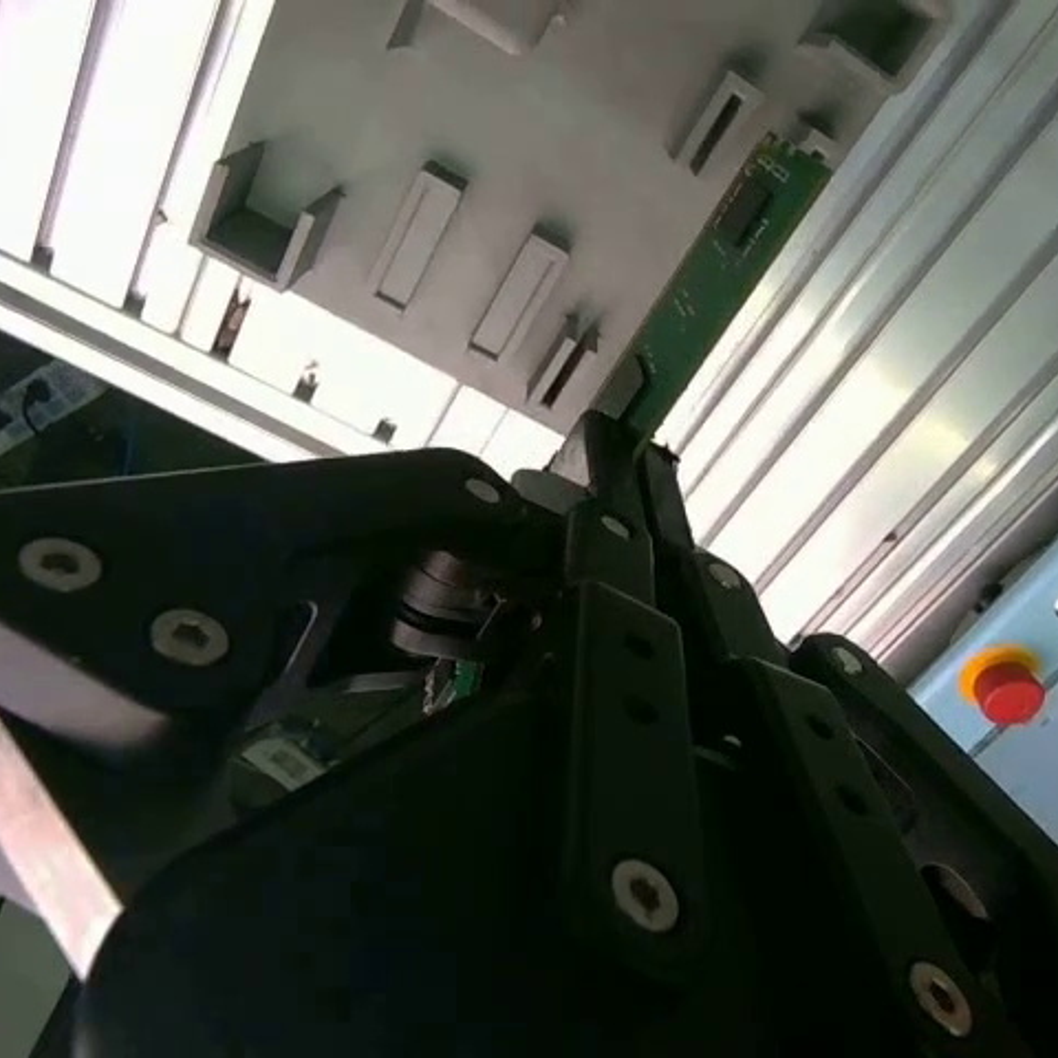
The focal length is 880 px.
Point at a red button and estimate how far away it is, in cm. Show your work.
Position in the image: (1010, 695)
Edges: (985, 670), (1033, 718)
Span in the image = sqrt((1033 - 985)**2 + (718 - 670)**2) = 68 px
Physical span ~ 3.1 cm
Depth = focal length * physical span / span in the image = 880 * 3.1 / 68 = 40.1 cm
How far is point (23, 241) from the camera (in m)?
0.360
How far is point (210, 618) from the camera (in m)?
0.075
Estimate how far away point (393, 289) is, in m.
0.353
